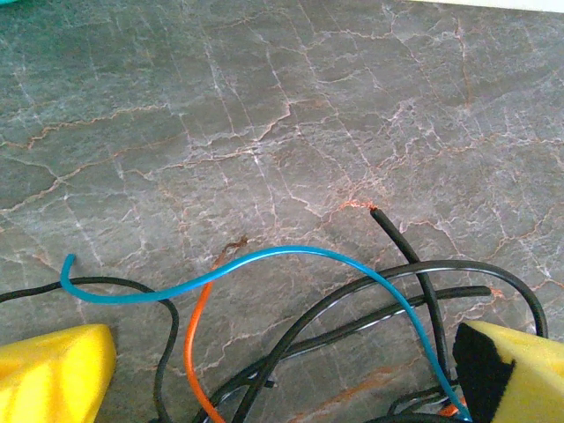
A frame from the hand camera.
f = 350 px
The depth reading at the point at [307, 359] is 106 mm.
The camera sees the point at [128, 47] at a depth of 113 mm.
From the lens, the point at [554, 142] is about 148 mm away.
